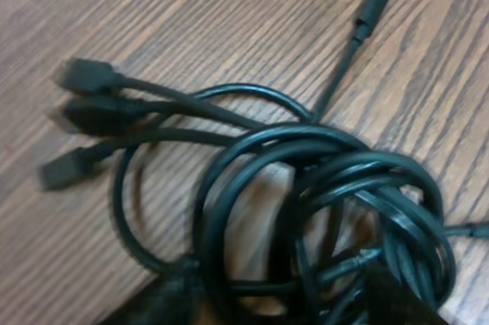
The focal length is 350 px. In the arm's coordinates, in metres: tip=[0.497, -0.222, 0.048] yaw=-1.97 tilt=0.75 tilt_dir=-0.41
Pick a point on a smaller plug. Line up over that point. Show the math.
Smaller plug: pixel (89, 77)
Spot straight below the gripper: (280, 271)
Offset right in the image: about -0.082 m
Offset up in the image: about 0.075 m
Image right, in the arm's axes = (cos(yaw), sin(yaw)) = (cos(-1.97), sin(-1.97)) = (-0.389, -0.921)
Image up, in the arm's axes = (-sin(yaw), cos(yaw)) = (0.921, -0.389)
Move = offset right * image right + offset up * image up = -0.082 * (-0.389, -0.921) + 0.075 * (0.921, -0.389) = (0.101, 0.046) m
Goal = tip + move = (0.497, -0.222) + (0.101, 0.046) = (0.598, -0.176) m
Distance to move = sqrt(0.101^2 + 0.046^2) = 0.111 m
Lined up already (within 0.02 m)? 0.111 >= 0.02, so no
